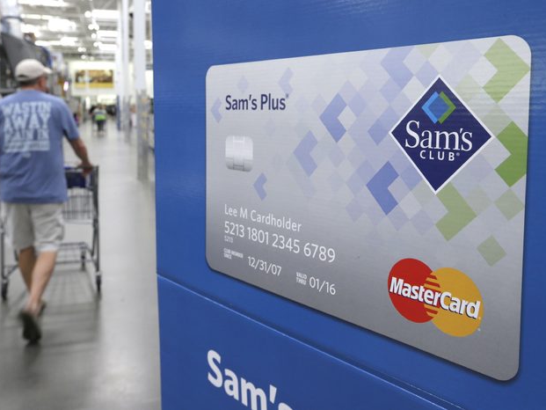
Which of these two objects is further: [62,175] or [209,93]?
[62,175]

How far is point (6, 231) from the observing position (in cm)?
426

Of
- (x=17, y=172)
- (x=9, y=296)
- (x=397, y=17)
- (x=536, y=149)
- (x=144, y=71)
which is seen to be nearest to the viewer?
(x=536, y=149)

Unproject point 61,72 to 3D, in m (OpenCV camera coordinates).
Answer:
(-10.22, -6.41, 28.51)

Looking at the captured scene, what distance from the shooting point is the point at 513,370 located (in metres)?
0.88

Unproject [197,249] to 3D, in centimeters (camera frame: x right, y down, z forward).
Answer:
(-19, 11, 151)

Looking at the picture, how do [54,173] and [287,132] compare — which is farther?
[54,173]

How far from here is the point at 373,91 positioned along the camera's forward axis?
1.03m

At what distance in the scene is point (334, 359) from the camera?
1.19 m

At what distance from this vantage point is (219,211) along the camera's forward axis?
140 centimetres

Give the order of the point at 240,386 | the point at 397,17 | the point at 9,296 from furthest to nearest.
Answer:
the point at 9,296 > the point at 240,386 > the point at 397,17

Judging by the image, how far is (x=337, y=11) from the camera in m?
1.08

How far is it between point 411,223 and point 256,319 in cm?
52

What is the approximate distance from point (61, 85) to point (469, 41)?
28.8 metres

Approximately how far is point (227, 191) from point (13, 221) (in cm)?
324

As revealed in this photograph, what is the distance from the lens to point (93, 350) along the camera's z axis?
3974mm

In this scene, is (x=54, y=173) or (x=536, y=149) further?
(x=54, y=173)

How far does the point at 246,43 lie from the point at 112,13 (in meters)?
33.0

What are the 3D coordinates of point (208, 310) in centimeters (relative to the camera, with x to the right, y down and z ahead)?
(-17, 27, 152)

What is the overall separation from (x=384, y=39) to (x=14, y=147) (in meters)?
3.50

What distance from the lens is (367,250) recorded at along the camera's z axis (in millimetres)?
1080

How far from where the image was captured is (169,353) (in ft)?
5.54

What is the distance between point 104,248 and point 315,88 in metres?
5.94
